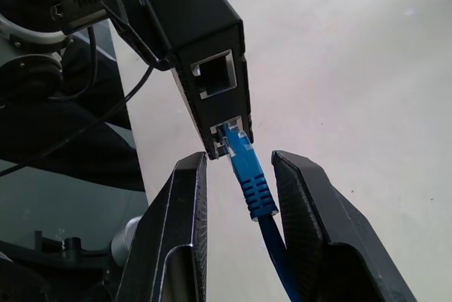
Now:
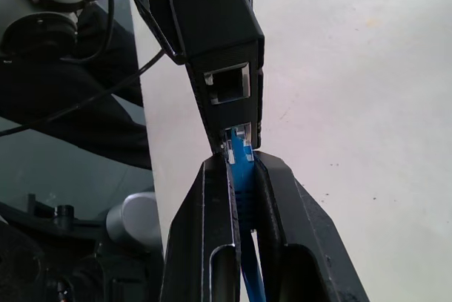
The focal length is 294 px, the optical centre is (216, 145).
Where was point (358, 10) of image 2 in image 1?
[319, 16]
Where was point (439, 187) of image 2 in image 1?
[411, 172]
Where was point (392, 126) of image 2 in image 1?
[362, 120]
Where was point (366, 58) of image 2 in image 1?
[331, 60]
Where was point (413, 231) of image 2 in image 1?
[391, 216]
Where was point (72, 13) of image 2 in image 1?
[55, 53]
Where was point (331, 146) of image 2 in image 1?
[309, 146]
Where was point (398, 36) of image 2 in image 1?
[358, 36]
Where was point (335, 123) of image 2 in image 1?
[310, 124]
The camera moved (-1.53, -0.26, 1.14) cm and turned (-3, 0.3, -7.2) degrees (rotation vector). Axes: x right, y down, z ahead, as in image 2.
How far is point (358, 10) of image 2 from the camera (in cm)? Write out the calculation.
Match in image 1: (319, 16)
Lens distortion: small
With the camera's turn undone = (319, 16) rotated by (3, -0.3, 7.2) degrees = (336, 12)
Shift in x = 336 - 358 = -22 px
Pixels from centre = 336 - 216 = 120 px
Depth = (focal length * move right - pixels from centre * move ahead) / shift = (294 * (-1.53) - 120 * 1.14) / (-22) = (-449.82 - 136.8) / (-22) = -586.62 / (-22) = 26.7 cm
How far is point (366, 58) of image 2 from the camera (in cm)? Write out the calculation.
Match in image 1: (331, 60)
Lens distortion: small
With the camera's turn undone = (331, 60) rotated by (3, -0.3, 7.2) degrees = (342, 59)
Shift in x = 342 - 366 = -24 px
Pixels from centre = 342 - 216 = 126 px
Depth = (focal length * move right - pixels from centre * move ahead) / shift = (294 * (-1.53) - 126 * 1.14) / (-24) = (-449.82 - 143.64) / (-24) = -593.46 / (-24) = 24.7 cm
